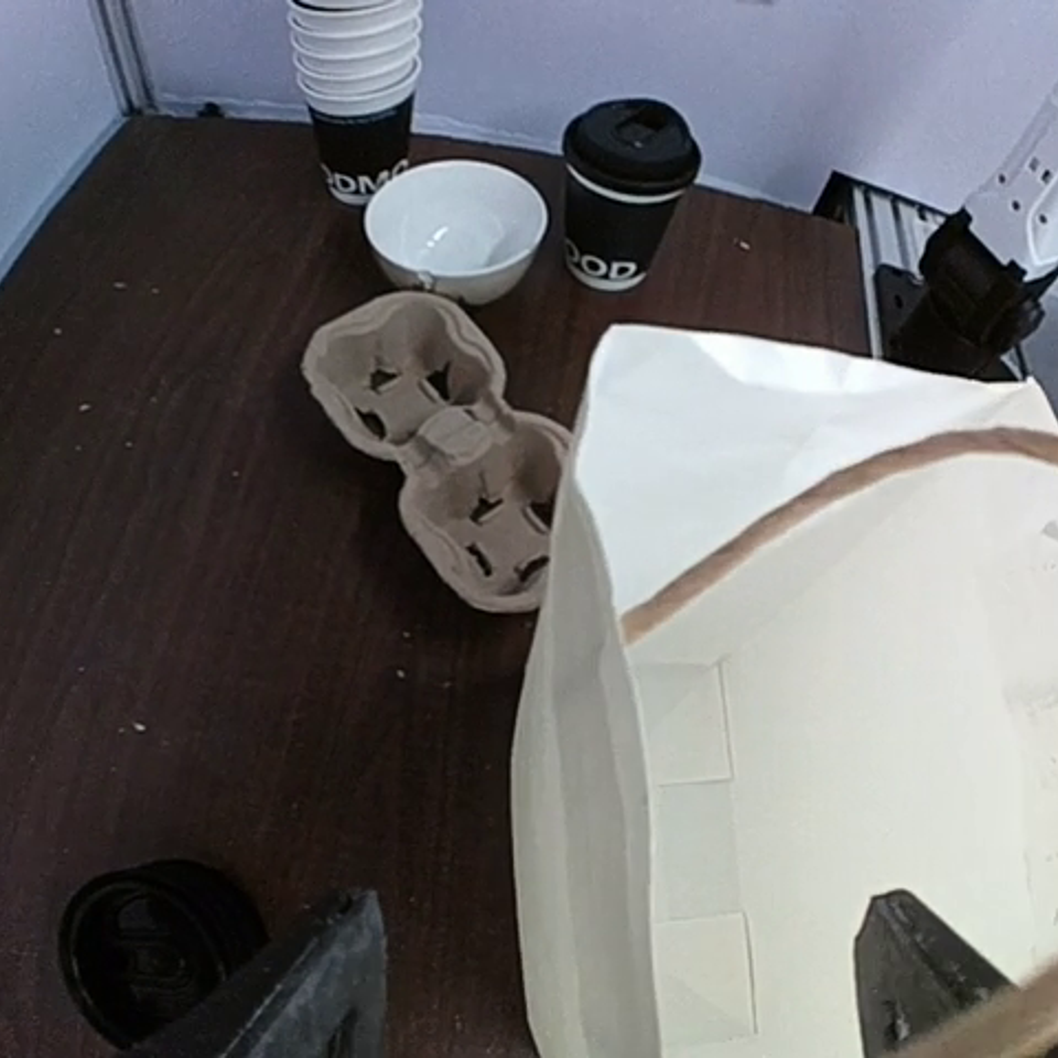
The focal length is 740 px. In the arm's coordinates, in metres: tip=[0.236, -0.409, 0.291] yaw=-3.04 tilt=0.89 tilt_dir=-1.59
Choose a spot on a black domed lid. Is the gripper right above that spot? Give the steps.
Black domed lid: at (631, 144)
Where the gripper would land: (542, 904)
Offset right in the image ≈ 0.026 m
Offset up in the image ≈ 0.410 m
Image right, in the arm's axes = (cos(yaw), sin(yaw)) = (cos(-3.04), sin(-3.04)) = (-0.995, -0.101)
Image up, in the arm's axes = (-sin(yaw), cos(yaw)) = (0.101, -0.995)
Move = offset right · image right + offset up · image up = 0.026 · (-0.995, -0.101) + 0.410 · (0.101, -0.995) = (0.016, -0.411) m
Goal = tip + move = (0.236, -0.409) + (0.016, -0.411) = (0.252, -0.820) m
Distance to move = √(0.016² + (-0.411)²) = 0.411 m
Lined up (within 0.02 m)? 0.411 ≥ 0.02, so no
